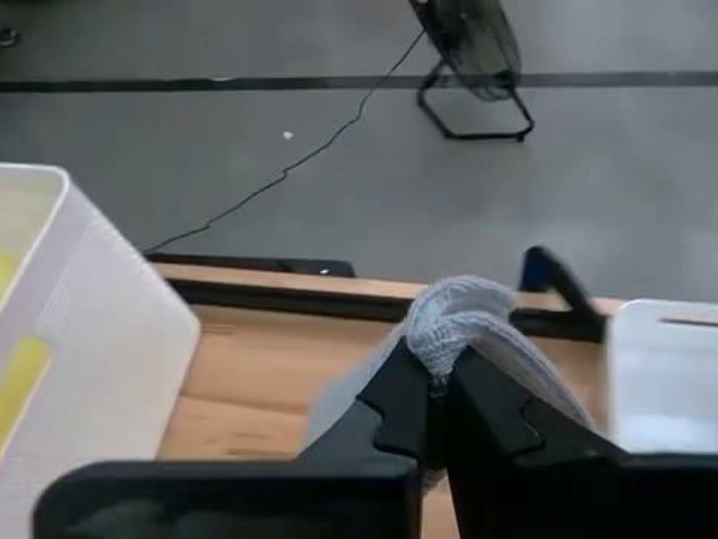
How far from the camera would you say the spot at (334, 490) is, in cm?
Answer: 3.5 cm or so.
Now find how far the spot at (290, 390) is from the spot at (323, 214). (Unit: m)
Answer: Estimated: 1.249 m.
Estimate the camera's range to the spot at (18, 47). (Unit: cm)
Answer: About 271.1 cm from the camera.
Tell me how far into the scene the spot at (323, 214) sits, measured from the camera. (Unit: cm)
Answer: Somewhere near 167.3 cm.
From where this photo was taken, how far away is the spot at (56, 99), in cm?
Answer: The depth is 238.9 cm.
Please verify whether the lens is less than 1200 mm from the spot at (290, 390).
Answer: Yes
